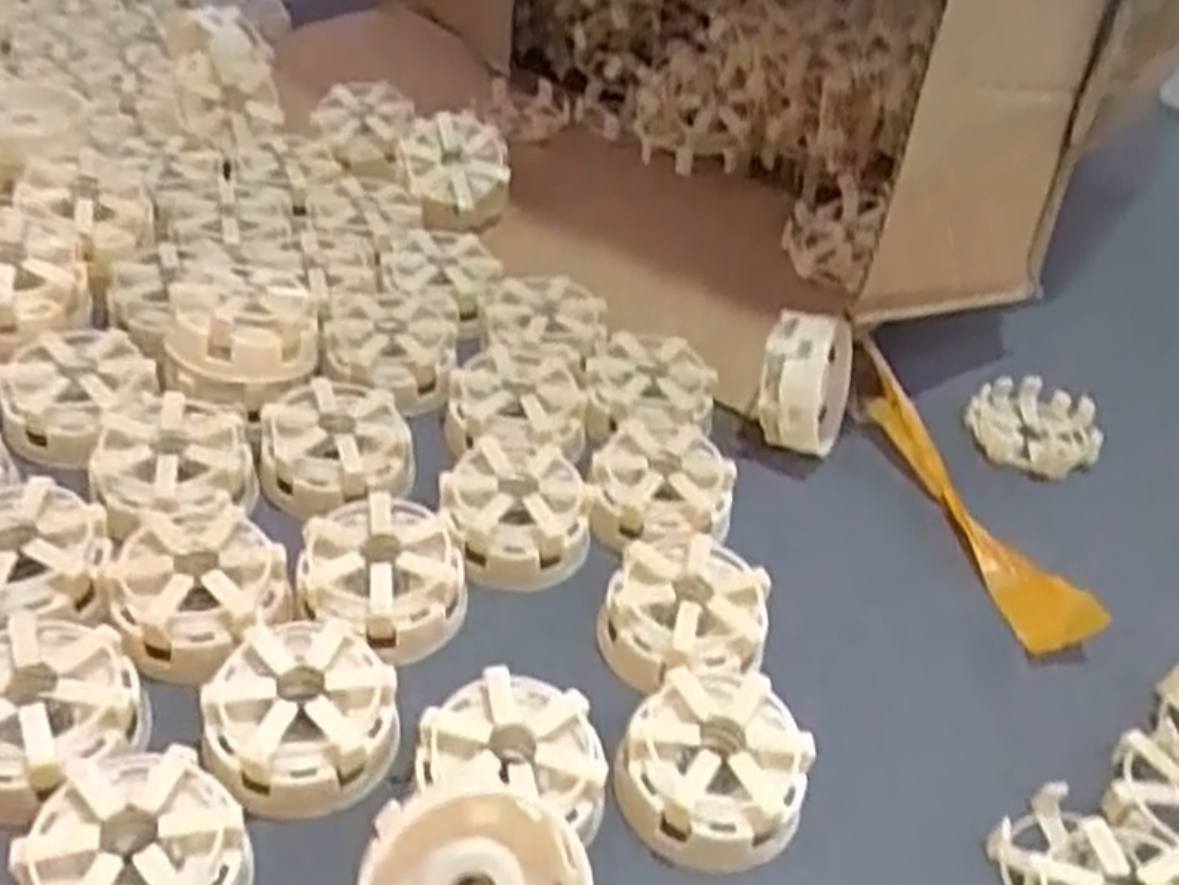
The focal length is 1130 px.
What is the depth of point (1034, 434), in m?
0.575
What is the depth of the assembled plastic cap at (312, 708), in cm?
39.7
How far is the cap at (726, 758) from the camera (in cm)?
40.0
